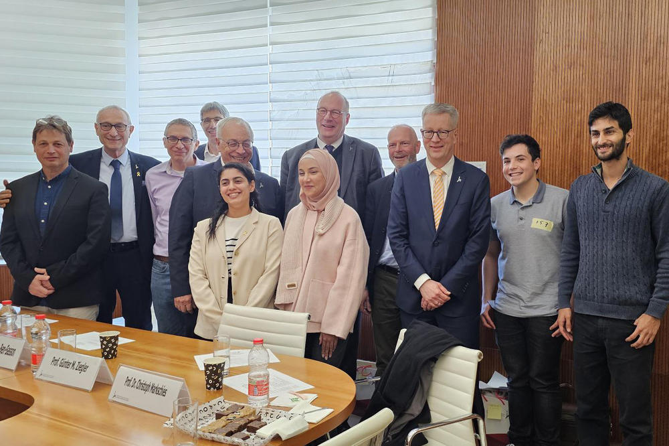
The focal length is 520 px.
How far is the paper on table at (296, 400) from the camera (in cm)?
188.8
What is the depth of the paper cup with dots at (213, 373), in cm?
196.3
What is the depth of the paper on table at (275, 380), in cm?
205.3
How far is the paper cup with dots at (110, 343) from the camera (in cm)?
234.1
